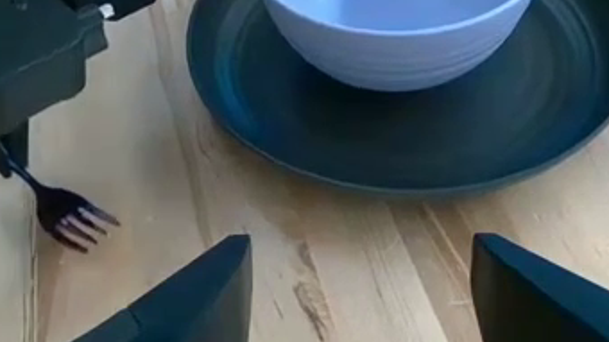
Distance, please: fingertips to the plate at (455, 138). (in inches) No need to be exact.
9
